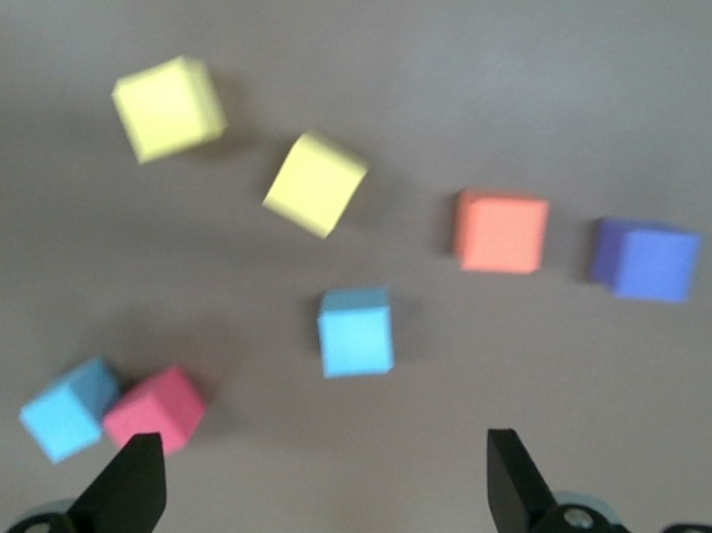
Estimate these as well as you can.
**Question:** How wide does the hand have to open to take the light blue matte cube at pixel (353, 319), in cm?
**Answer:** 6.5

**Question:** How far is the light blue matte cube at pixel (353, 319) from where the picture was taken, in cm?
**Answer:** 49.0

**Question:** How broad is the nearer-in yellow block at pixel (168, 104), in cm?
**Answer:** 8.5

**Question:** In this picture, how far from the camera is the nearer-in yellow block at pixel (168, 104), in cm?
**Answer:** 44.6

